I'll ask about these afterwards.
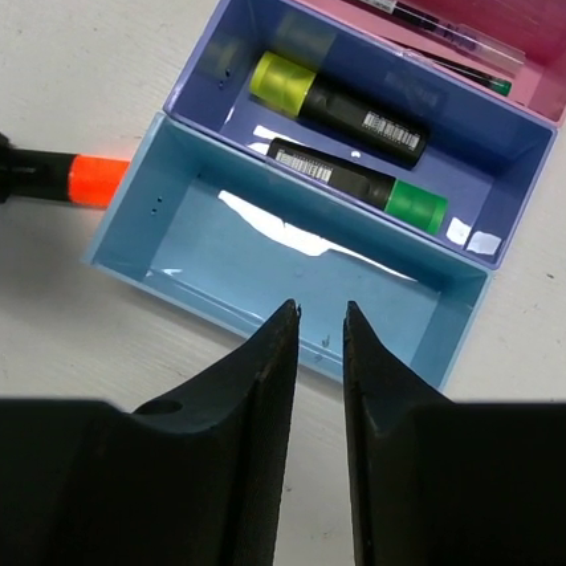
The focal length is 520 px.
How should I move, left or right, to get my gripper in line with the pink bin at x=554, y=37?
right

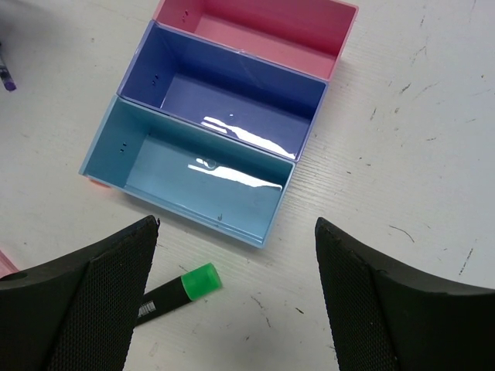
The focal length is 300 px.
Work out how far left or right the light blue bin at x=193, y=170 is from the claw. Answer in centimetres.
5.1 centimeters left

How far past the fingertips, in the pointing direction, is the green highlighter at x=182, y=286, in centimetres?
3.1 centimeters

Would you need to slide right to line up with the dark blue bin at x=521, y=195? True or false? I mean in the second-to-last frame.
true

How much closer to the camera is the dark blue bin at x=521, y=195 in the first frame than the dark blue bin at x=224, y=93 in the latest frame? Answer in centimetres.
8.4 centimeters

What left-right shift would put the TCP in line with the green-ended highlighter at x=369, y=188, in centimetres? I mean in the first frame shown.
2.0 centimeters right

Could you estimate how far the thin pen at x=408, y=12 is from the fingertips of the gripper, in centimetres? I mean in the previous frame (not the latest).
22.6 centimeters

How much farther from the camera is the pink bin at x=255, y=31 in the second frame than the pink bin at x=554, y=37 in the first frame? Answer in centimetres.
4.5 centimeters

